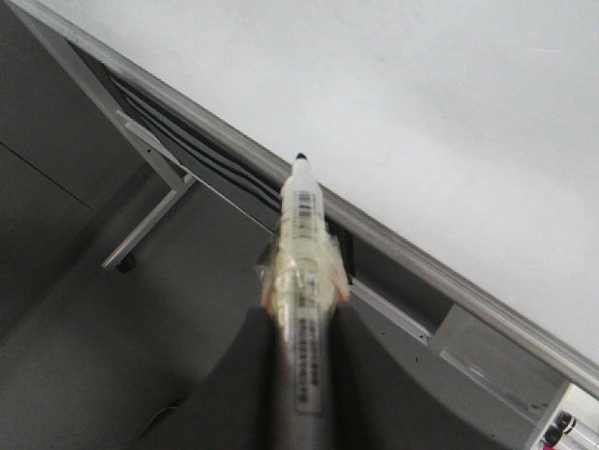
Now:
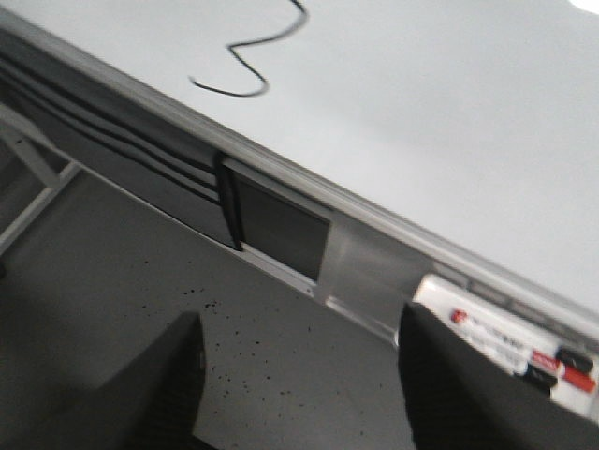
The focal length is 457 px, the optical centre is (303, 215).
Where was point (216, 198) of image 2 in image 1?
hidden
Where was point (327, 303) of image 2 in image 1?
[440, 354]
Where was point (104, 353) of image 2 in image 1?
[212, 353]
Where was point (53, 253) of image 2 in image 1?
[174, 251]
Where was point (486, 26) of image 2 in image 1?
out of view
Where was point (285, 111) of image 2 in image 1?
[414, 192]
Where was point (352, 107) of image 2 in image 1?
[502, 201]
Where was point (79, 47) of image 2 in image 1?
[197, 101]
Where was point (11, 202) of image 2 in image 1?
[142, 201]
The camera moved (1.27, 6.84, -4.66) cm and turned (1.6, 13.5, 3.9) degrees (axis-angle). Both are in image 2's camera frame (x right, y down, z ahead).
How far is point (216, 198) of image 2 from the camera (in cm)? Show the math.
Same point in image 1: hidden, so can't triangulate
Depth by eye ≈ 56.5 cm
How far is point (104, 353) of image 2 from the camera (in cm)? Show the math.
Same point in image 1: (212, 353)
Lens distortion: small
Corrected for the turn = (212, 353) rotated by (-1.6, -13.5, -3.9) degrees = (102, 389)
Shift in y = 389 - 353 = 36 px
Pixels from centre = 389 - 215 = 174 px
Depth = (focal length × move down - pixels from centre × move ahead) / shift = (457 × 6.84 - 174 × (-4.66)) / 36 = (3125.88 - (-810.84)) / 36 = 3936.72 / 36 = 109.4 cm
